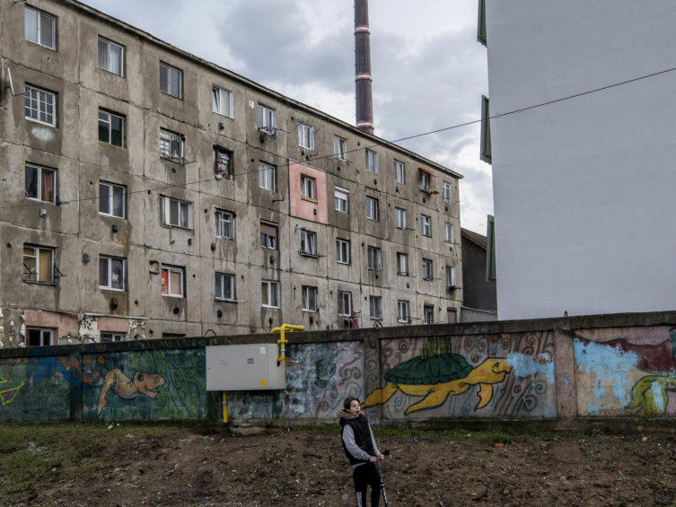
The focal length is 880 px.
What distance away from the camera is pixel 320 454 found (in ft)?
47.0

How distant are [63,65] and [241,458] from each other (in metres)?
23.2

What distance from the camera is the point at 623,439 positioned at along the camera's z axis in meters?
13.4

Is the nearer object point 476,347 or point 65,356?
point 476,347

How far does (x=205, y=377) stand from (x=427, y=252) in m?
37.4

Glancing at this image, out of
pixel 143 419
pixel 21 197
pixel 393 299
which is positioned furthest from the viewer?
pixel 393 299

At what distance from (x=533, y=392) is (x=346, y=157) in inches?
1372

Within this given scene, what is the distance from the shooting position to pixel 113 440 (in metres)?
16.5

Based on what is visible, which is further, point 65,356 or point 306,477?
point 65,356

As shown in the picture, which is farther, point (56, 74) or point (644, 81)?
point (56, 74)

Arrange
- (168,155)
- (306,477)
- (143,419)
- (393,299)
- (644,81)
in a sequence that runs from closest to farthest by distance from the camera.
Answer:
(306,477), (143,419), (644,81), (168,155), (393,299)

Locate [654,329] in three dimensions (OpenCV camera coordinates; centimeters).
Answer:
(487, 118, 1367)

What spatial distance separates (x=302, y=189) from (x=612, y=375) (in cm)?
3197

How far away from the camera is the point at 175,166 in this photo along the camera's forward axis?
123 ft

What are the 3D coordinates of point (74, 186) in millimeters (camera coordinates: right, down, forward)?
(-9973, -2544, 33140)

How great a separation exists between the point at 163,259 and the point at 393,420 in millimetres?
22324

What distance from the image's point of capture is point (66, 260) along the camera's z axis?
32356mm

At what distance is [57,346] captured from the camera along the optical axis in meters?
19.6

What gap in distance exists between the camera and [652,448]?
1282 centimetres

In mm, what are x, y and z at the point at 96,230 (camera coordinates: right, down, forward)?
(-9253, -894, 33603)

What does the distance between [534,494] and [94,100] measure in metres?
27.3

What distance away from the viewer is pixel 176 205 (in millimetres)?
37410

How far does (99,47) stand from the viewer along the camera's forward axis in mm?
34997
